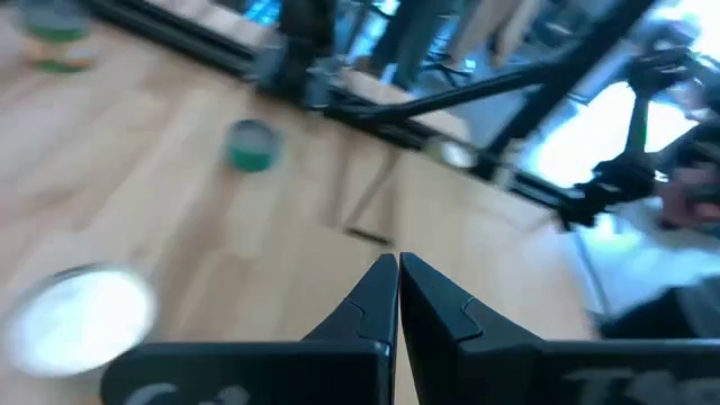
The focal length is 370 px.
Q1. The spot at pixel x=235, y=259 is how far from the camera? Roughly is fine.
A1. 15 in from the camera.

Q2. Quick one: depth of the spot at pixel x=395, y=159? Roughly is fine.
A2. I'd say 24 in.

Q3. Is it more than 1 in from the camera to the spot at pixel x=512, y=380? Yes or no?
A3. yes

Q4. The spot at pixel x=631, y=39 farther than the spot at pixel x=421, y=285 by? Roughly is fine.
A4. That's about 15 in.

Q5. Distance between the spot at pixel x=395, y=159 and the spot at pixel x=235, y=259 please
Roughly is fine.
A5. The distance is about 13 in.

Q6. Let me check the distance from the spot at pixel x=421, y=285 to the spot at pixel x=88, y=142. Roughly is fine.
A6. approx 18 in

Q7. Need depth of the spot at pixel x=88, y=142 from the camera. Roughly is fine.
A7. 15 in.

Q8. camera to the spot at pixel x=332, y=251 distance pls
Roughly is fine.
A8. The depth is 17 in.

